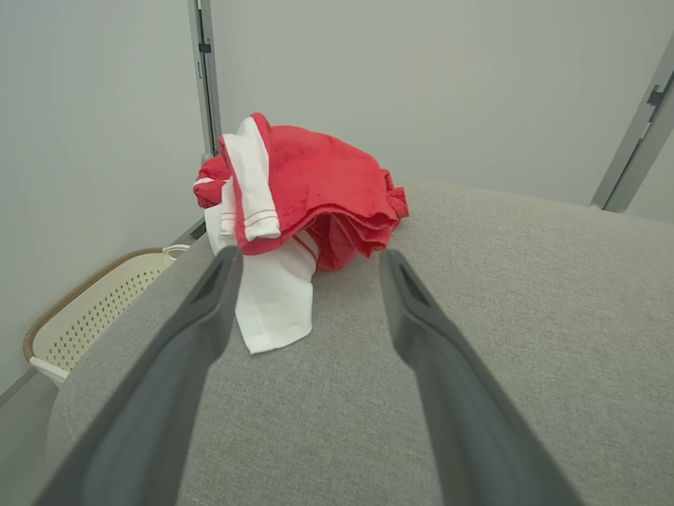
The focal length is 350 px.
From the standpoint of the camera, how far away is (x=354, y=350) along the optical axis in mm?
259

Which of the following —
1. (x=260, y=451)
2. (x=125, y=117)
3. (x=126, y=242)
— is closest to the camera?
(x=260, y=451)

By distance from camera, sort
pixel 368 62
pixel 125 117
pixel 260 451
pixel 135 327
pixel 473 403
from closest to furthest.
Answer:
1. pixel 473 403
2. pixel 260 451
3. pixel 135 327
4. pixel 125 117
5. pixel 368 62

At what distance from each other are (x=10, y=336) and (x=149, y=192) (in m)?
0.352

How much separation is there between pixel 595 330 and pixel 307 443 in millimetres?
243

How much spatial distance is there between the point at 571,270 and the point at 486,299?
109mm

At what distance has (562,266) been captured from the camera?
0.355 meters

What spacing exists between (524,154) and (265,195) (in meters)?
0.760

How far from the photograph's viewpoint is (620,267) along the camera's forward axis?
36.3 centimetres

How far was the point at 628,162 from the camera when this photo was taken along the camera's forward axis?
2.488 ft

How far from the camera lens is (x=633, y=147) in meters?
0.739

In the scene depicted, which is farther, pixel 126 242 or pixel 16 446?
pixel 126 242

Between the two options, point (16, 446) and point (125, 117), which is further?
point (125, 117)

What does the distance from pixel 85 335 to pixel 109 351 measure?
0.405 m

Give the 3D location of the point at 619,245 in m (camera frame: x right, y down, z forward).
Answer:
(0.310, -0.008, 0.402)

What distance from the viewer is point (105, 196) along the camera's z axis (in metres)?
0.565

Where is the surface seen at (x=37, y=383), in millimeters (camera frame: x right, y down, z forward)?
(-477, 210, 491)

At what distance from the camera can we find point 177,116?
0.710 metres

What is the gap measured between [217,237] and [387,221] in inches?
4.93

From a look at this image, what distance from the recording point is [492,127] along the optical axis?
781 mm

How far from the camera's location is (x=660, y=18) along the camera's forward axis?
2.019ft

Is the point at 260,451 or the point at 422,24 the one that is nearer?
the point at 260,451

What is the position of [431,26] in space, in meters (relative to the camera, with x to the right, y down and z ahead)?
(0.194, -0.467, 0.704)
